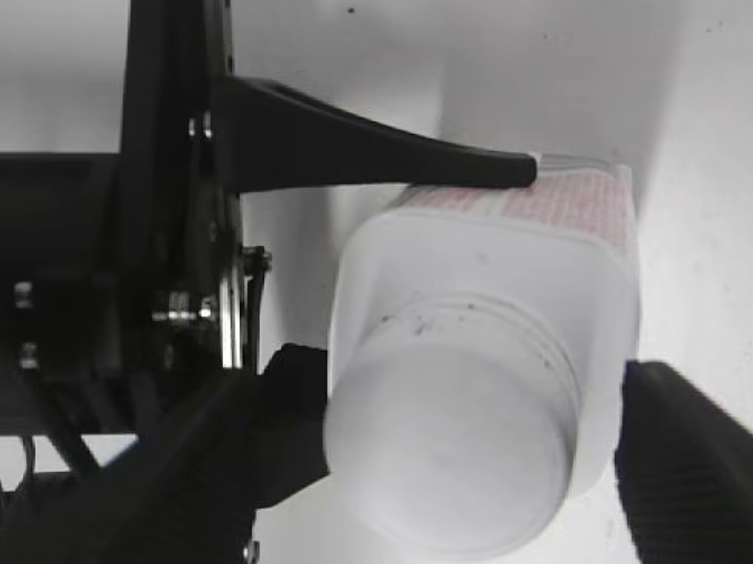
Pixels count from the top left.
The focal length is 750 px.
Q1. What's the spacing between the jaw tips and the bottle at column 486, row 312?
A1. I estimate 2.4 centimetres.

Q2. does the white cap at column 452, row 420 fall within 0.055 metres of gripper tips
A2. yes

